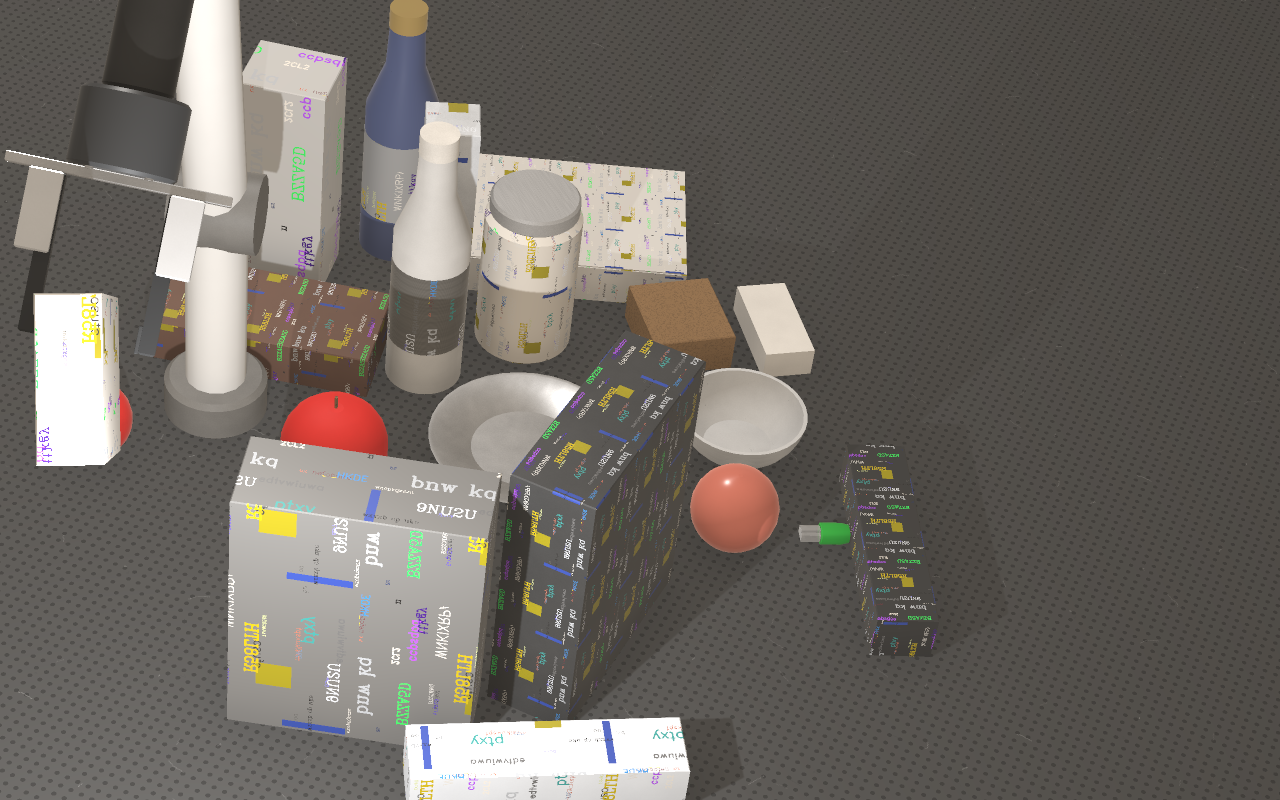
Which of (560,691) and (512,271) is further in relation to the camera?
(512,271)

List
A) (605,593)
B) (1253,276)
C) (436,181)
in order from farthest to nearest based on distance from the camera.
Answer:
1. (1253,276)
2. (436,181)
3. (605,593)

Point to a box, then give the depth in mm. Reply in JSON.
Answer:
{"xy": [357, 590], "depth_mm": 1751}

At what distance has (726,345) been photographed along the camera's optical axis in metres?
2.17

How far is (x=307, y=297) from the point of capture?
2133 mm

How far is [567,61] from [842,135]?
0.26 meters

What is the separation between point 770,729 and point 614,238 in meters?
0.52

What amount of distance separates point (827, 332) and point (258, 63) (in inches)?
20.31

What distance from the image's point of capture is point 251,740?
1834 millimetres

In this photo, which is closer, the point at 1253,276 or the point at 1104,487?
the point at 1104,487

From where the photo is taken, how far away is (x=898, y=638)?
1948 millimetres

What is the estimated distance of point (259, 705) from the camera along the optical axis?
1.83 m

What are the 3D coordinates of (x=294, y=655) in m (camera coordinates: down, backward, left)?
(0.170, -1.797, 0.231)

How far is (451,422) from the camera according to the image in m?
2.08

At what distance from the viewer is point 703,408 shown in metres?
2.12

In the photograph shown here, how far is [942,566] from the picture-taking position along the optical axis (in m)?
2.04

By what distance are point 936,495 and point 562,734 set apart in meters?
0.43

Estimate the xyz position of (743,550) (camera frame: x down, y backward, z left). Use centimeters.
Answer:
(11.2, -200.1, -7.7)
